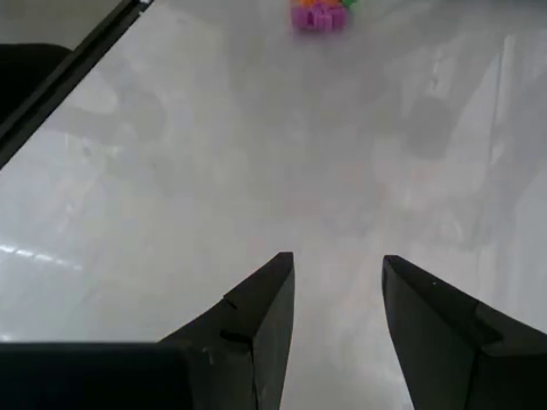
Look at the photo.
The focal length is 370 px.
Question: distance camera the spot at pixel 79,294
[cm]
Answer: 16.6 cm

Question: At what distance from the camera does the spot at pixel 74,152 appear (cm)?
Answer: 20.5 cm

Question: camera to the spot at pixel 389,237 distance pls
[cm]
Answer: 17.0 cm

